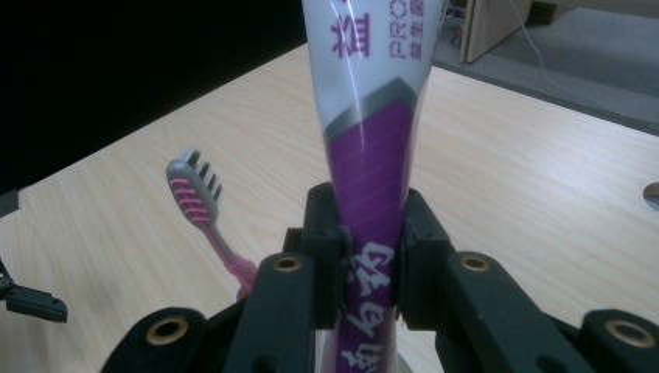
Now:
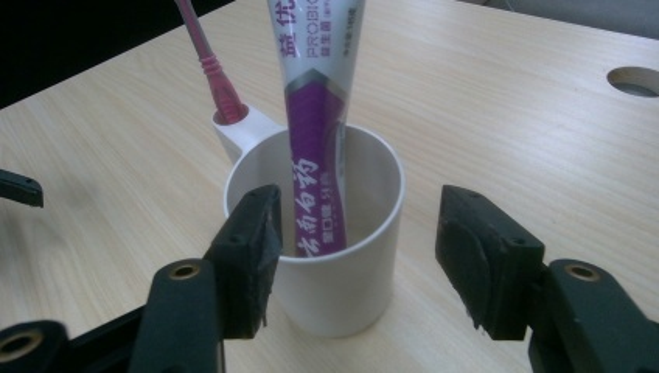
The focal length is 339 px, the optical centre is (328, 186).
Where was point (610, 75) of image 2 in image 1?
[645, 190]
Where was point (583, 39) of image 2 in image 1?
[616, 141]
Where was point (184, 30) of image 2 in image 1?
[209, 100]
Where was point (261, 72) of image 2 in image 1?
[284, 159]
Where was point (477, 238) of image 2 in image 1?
on the gripper
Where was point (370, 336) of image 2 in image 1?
out of view
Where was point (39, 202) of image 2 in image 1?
[63, 320]
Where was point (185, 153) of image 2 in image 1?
[206, 254]
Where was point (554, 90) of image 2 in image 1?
[585, 207]
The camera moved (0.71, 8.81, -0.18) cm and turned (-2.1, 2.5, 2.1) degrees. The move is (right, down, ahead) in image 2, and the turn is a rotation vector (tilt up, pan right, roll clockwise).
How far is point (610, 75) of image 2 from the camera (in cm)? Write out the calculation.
In image 1: (645, 190)
Lens distortion: small
With the camera's turn undone = (645, 190) rotated by (2.1, -2.5, -2.1) degrees = (618, 167)
Shift in y = 167 - 75 = 92 px
Pixels from centre = 167 - 186 = -19 px
Depth = (focal length × move down - pixels from centre × move ahead) / shift = (339 × 8.81 - (-19) × (-0.18)) / 92 = (2986.59 - 3.42) / 92 = 2983.17 / 92 = 32.4 cm
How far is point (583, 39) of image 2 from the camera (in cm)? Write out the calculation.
In image 1: (616, 141)
Lens distortion: small
With the camera's turn undone = (616, 141) rotated by (2.1, -2.5, -2.1) degrees = (591, 120)
Shift in y = 120 - 39 = 81 px
Pixels from centre = 120 - 186 = -66 px
Depth = (focal length × move down - pixels from centre × move ahead) / shift = (339 × 8.81 - (-66) × (-0.18)) / 81 = (2986.59 - 11.88) / 81 = 2974.71 / 81 = 36.7 cm
